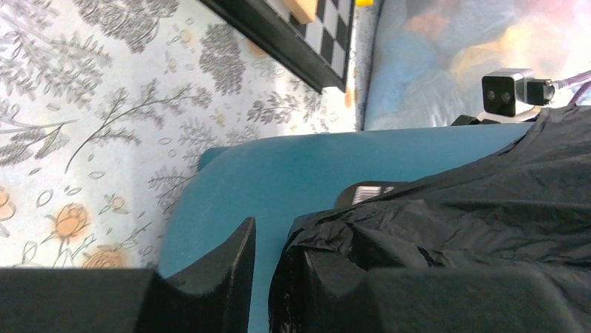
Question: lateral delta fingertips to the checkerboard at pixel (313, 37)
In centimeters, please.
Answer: 3.8 centimetres right or so.

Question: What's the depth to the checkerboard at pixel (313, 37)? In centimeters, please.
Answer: It's 34.2 centimetres away.

